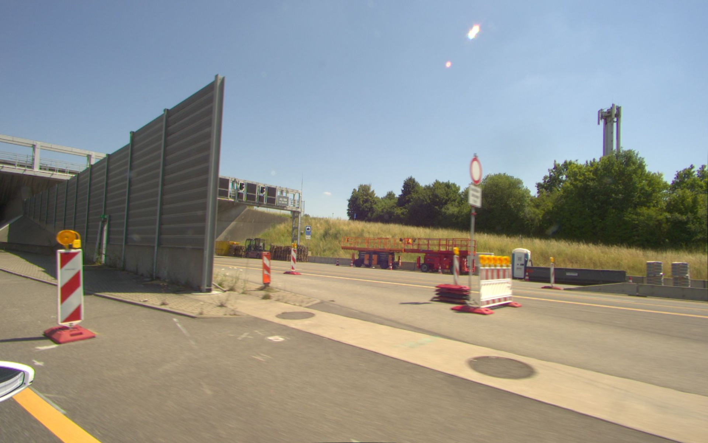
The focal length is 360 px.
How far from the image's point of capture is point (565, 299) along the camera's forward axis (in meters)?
12.3

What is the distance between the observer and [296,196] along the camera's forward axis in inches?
2010

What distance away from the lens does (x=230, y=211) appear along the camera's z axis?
2504 inches

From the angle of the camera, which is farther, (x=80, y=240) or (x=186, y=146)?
(x=80, y=240)

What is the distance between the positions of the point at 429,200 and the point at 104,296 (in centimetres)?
6150

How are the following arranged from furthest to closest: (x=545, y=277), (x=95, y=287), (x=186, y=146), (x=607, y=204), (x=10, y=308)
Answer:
(x=607, y=204), (x=545, y=277), (x=186, y=146), (x=95, y=287), (x=10, y=308)

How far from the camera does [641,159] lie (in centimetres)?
4124

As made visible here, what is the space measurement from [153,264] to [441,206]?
58043mm

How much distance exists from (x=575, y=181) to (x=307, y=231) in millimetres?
36801

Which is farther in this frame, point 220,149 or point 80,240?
point 80,240

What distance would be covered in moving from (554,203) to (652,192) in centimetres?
1136

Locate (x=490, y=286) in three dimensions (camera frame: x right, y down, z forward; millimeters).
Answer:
(3298, 1345, 8755)

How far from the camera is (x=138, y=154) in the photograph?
15188mm

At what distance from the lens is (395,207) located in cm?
7328

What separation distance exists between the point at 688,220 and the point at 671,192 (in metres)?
11.3

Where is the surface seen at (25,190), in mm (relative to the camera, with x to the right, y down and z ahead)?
(-39972, -4392, 44062)

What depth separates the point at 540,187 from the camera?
191ft

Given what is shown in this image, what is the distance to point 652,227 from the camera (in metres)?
38.6

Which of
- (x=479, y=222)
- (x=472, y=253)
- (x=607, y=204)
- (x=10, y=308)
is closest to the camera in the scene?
(x=10, y=308)

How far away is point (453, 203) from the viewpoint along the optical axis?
66614 millimetres

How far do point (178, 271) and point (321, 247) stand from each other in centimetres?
3765

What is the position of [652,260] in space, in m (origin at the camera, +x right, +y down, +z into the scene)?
(23.17, 2.43, 28.13)

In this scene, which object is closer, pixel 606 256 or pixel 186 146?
pixel 186 146
